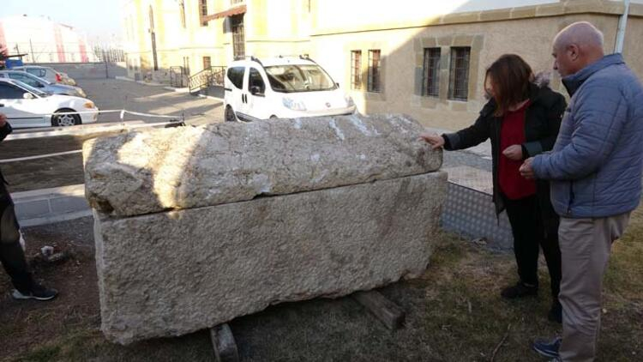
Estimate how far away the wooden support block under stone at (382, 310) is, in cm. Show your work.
Opposite edges: (359, 291), (401, 327)
Actual span ≈ 33.8 cm
Apparent span = √((401 - 359)² + (327 - 291)²) = 55 px
Focal length ≈ 440 px
Depth = focal length × actual span / apparent span = 440 × 33.8 / 55 = 270.4 cm
